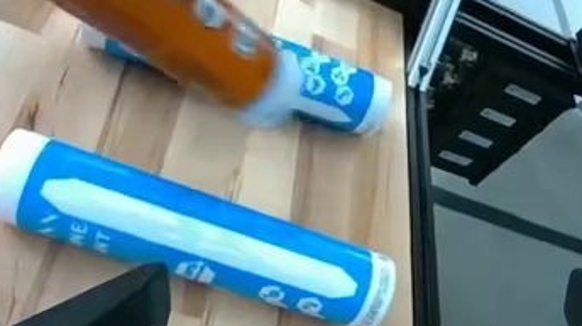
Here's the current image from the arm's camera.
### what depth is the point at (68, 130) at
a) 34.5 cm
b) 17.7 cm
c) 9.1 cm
a

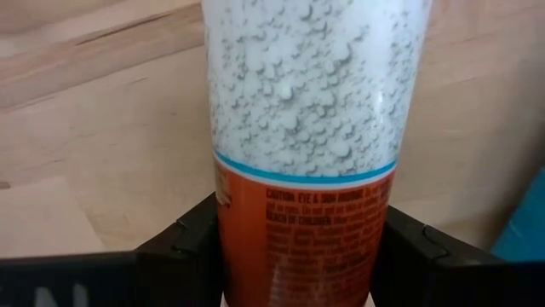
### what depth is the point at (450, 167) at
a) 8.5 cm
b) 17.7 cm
a

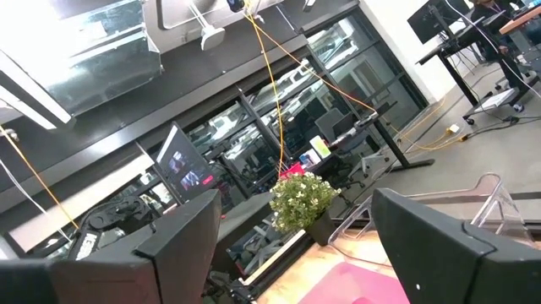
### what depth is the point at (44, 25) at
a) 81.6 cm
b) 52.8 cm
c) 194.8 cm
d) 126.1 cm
c

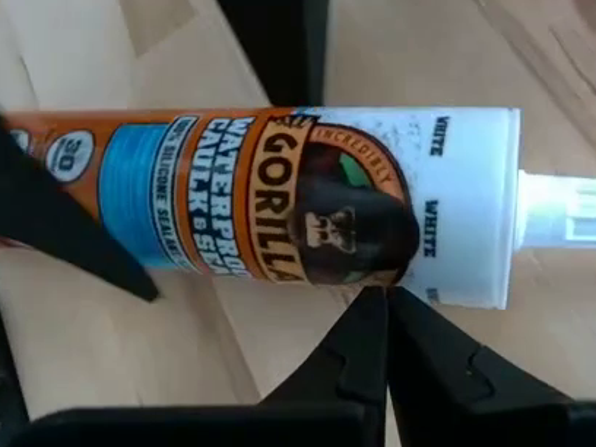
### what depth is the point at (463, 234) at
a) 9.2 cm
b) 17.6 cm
a

